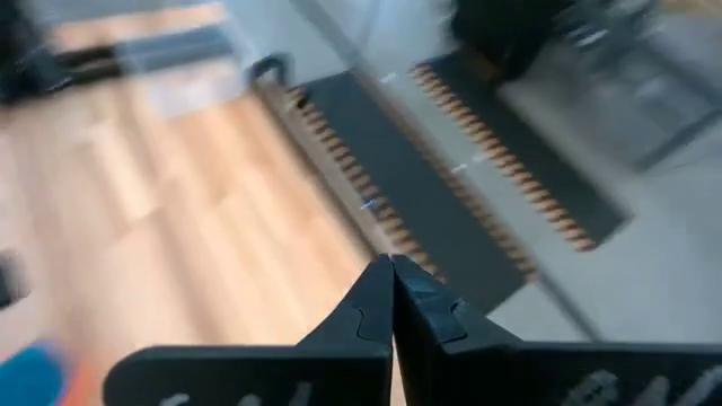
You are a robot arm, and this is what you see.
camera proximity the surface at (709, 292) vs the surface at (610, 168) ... the surface at (709, 292)
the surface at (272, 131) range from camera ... 0.71 m
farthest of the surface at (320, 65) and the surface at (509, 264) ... the surface at (320, 65)
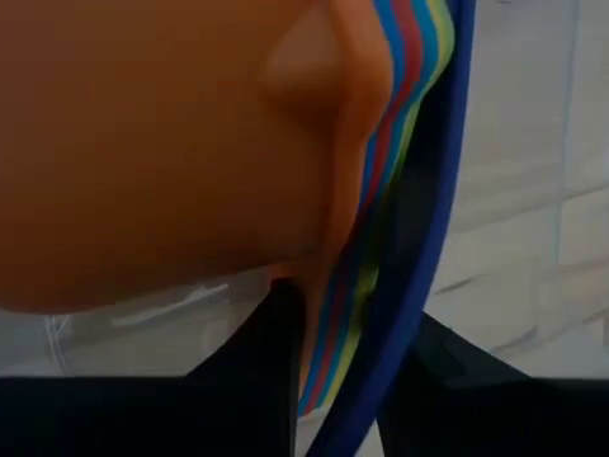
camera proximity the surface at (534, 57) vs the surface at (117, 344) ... the surface at (117, 344)
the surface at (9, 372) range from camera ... 0.11 m
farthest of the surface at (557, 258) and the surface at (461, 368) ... the surface at (557, 258)
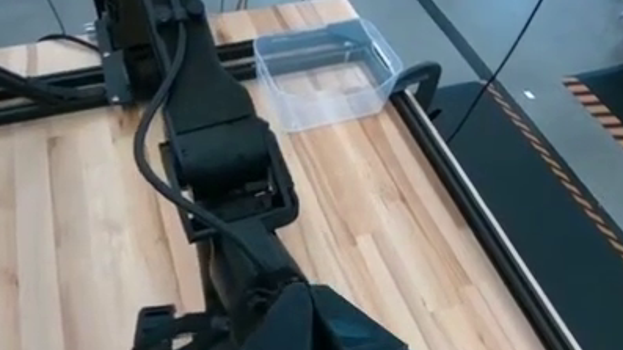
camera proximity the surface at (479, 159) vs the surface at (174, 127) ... the surface at (174, 127)
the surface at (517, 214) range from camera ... 1.90 m
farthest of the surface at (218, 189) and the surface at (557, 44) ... the surface at (557, 44)
